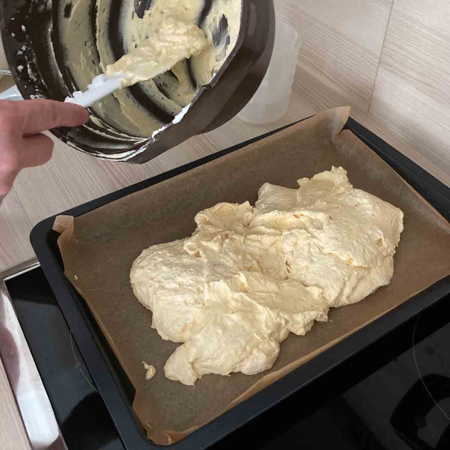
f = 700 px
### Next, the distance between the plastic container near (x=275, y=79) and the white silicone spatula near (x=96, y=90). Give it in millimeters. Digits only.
307

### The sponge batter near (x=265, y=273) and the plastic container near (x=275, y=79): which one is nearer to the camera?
sponge batter

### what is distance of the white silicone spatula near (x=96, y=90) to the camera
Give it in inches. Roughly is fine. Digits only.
28

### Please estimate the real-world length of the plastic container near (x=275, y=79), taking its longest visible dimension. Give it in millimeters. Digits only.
137

